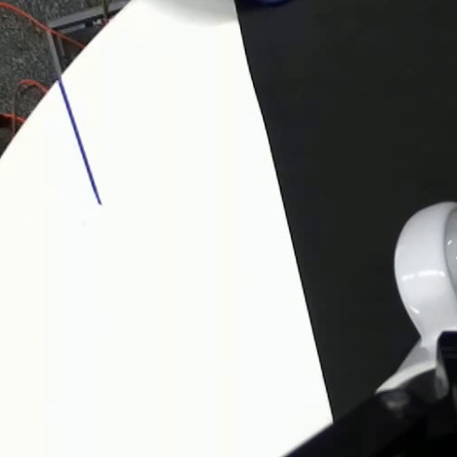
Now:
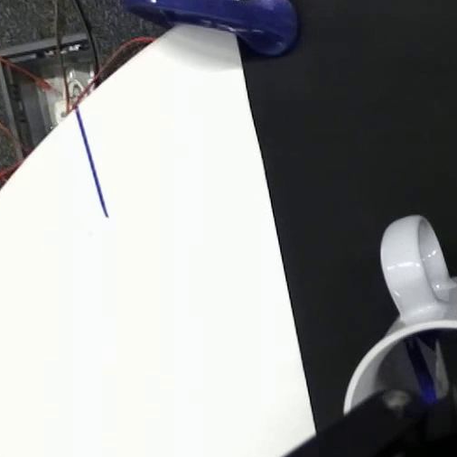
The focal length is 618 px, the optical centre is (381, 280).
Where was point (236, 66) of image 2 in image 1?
[231, 18]
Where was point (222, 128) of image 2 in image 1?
[220, 96]
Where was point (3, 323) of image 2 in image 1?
[4, 321]
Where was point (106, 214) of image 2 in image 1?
[99, 202]
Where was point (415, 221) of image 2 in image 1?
[444, 211]
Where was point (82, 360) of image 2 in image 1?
[86, 363]
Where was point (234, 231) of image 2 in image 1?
[239, 219]
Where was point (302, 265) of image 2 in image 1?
[318, 259]
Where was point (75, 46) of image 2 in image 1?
hidden
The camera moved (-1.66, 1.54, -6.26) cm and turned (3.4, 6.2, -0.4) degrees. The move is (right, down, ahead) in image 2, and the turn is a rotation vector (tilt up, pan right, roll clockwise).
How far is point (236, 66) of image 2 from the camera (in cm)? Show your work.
In image 1: (231, 18)
Lens distortion: small
Corrected for the turn = (231, 18) rotated by (-3.4, -6.2, 0.4) degrees = (164, 51)
Disparity in x = 164 - 236 = -72 px
Pixels from centre = 164 - 381 = -217 px
Depth = (focal length * move right - pixels from centre * move ahead) / disparity = (618 * (-1.66) - (-217) * (-6.26)) / (-72) = (-1025.88 - 1358.42) / (-72) = -2384.3 / (-72) = 33.1 cm
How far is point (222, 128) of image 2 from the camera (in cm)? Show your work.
In image 1: (220, 96)
Lens distortion: small
Corrected for the turn = (220, 96) rotated by (-3.4, -6.2, 0.4) degrees = (151, 128)
Disparity in x = 151 - 222 = -71 px
Pixels from centre = 151 - 381 = -230 px
Depth = (focal length * move right - pixels from centre * move ahead) / disparity = (618 * (-1.66) - (-230) * (-6.26)) / (-71) = (-1025.88 - 1439.8) / (-71) = -2465.68 / (-71) = 34.7 cm
